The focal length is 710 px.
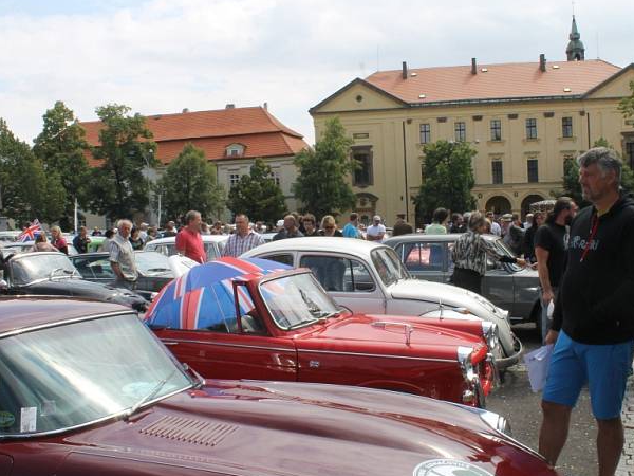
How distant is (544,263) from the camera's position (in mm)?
6709

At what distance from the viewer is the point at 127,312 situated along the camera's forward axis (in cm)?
409

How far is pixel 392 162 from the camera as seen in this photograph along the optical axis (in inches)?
2816

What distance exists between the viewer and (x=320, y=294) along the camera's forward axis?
21.4 feet

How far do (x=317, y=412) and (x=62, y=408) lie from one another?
117 cm

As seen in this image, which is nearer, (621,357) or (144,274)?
(621,357)

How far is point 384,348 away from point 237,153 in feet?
242

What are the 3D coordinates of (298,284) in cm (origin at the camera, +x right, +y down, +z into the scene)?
(-16, 41, 629)

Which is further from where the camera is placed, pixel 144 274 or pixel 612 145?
pixel 612 145

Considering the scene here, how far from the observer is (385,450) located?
3.06m

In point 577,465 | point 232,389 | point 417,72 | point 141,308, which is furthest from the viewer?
point 417,72

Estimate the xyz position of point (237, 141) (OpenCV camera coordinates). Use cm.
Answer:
(-883, -1071, 7900)

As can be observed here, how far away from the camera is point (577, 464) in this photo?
531cm

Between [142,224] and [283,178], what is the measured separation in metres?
49.1

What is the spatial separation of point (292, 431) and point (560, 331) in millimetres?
2199

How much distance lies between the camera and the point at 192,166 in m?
64.3

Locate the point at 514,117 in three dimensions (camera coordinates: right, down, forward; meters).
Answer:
(20.03, -12.19, 71.76)

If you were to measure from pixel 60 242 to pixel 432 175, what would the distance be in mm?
51615

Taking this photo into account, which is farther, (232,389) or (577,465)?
(577,465)

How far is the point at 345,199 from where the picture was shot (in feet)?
219

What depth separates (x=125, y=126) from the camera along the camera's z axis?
63.4 m

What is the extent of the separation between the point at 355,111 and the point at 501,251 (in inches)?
2429

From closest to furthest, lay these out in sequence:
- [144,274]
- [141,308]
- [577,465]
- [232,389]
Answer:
[232,389]
[577,465]
[141,308]
[144,274]
